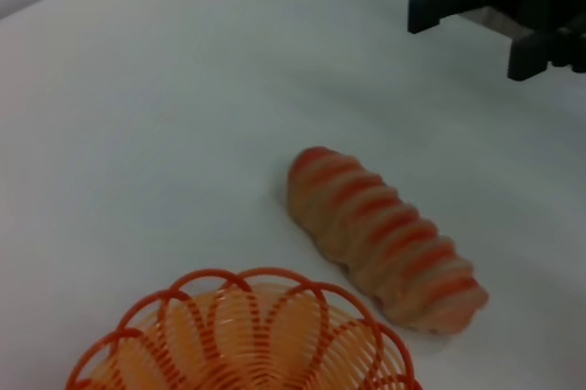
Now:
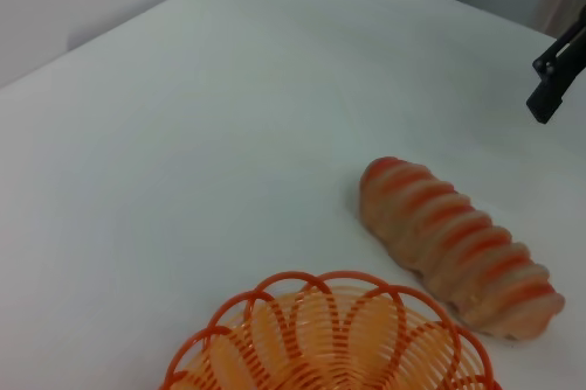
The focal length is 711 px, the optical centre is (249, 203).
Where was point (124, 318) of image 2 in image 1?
[32, 317]
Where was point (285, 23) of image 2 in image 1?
[218, 5]
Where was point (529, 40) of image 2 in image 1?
[462, 29]
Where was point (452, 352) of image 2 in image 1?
[374, 350]
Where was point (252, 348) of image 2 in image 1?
[166, 350]
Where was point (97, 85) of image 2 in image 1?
[13, 66]
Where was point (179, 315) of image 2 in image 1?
[92, 314]
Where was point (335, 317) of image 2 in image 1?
[255, 315]
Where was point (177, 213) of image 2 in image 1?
[95, 203]
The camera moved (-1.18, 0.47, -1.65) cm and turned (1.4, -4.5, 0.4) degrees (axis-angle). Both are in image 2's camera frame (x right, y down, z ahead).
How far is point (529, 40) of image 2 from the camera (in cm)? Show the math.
Match in image 1: (462, 29)
Lens distortion: small
With the camera's turn undone = (462, 29) rotated by (-1.4, 4.5, -0.4) degrees = (522, 41)
Shift in x = 522 - 529 = -7 px, too small to triangulate
Depth by eye ≈ 71.9 cm
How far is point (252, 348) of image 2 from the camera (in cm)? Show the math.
Match in image 1: (166, 350)
Lens distortion: small
With the camera's turn undone = (166, 350) rotated by (-1.4, 4.5, -0.4) degrees = (223, 368)
Shift in x = 223 - 252 = -29 px
Pixels from centre = 223 - 249 = -26 px
Depth = (focal length × move right - pixels from centre × move ahead) / shift = (711 × (-1.18) - (-26) × (-1.65)) / (-29) = (-838.98 - 42.9) / (-29) = -881.88 / (-29) = 30.4 cm
